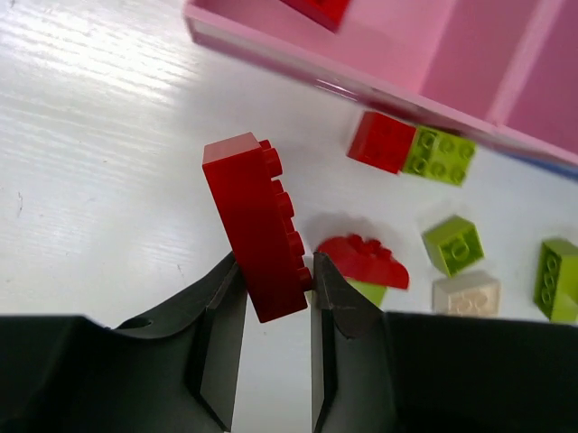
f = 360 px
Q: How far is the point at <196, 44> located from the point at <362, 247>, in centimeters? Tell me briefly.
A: My estimate is 15.9 centimeters.
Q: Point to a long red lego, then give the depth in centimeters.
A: <257, 225>, 11.8 centimeters
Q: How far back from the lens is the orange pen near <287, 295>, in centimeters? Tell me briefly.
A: This photo doesn't show any orange pen.
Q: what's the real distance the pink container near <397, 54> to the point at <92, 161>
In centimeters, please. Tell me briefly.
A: That's roughly 19.5 centimeters.
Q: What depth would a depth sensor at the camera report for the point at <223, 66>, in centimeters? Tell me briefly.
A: It's about 20.3 centimeters away.
